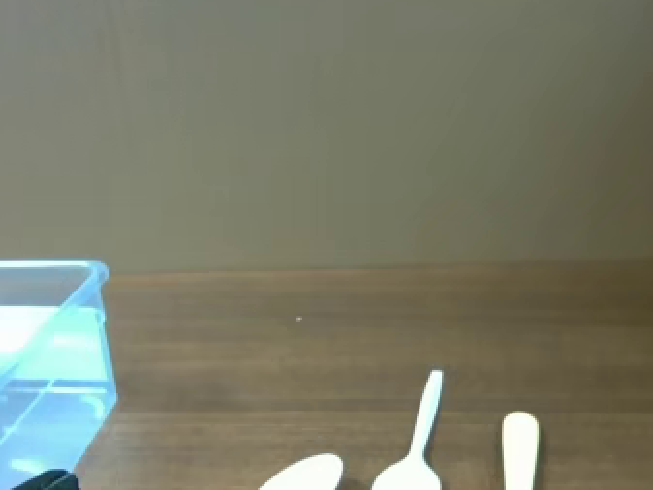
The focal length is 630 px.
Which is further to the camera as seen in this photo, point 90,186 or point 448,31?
point 90,186

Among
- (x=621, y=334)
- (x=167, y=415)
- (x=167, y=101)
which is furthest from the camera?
(x=167, y=101)

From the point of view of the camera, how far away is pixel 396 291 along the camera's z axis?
57.6 cm

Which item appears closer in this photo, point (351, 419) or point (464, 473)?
point (464, 473)

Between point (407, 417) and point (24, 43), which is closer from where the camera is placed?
point (407, 417)

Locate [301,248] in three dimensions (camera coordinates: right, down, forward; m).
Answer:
(-0.023, 0.004, 0.631)

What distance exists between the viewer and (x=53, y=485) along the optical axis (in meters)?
0.09

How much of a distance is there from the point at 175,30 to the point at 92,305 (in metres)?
0.27

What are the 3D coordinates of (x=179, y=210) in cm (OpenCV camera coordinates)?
(-13.9, -3.3, 62.3)

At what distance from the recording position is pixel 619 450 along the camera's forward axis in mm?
360

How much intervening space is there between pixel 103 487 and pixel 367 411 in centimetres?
16.4

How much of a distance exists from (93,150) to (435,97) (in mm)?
315

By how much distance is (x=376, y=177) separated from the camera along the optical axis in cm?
59.5

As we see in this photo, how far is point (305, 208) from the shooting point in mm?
613

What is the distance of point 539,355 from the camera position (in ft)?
1.52

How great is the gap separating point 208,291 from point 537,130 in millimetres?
340

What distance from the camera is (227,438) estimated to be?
399 mm

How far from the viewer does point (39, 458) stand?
0.38 meters

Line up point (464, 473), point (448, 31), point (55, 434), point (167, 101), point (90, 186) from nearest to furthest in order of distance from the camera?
point (464, 473)
point (55, 434)
point (448, 31)
point (167, 101)
point (90, 186)

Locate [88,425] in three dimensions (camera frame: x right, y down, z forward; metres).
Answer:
(-0.150, 0.115, 0.411)

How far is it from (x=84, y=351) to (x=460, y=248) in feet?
1.18

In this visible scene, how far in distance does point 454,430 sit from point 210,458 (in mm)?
152

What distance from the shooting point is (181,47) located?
22.03 inches
